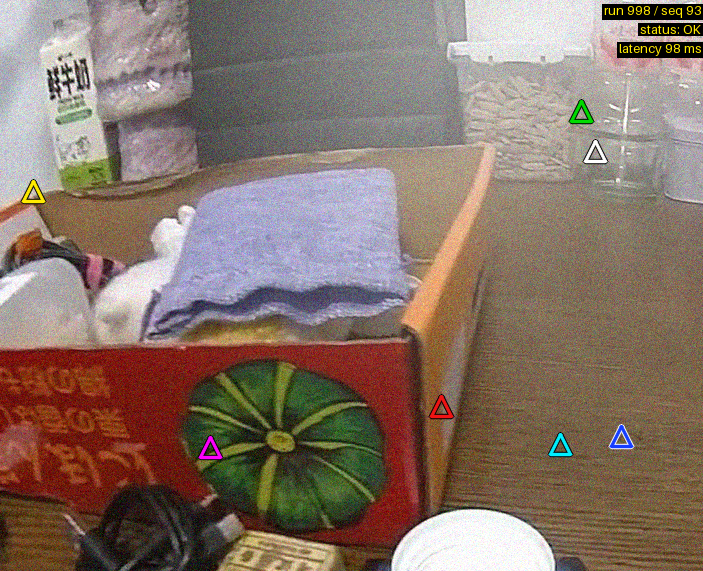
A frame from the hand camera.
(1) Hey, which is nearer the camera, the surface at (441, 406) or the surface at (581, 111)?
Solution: Going with the surface at (441, 406).
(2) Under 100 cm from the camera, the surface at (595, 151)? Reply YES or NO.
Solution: YES
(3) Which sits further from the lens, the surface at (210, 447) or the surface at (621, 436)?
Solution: The surface at (621, 436).
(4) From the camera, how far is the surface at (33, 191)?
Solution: It's about 91.0 cm away.
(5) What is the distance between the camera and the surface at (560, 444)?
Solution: About 21.6 cm.
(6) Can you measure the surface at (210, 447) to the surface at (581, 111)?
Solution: My estimate is 45.5 cm.
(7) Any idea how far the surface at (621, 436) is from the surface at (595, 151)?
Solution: Just about 35.1 cm.
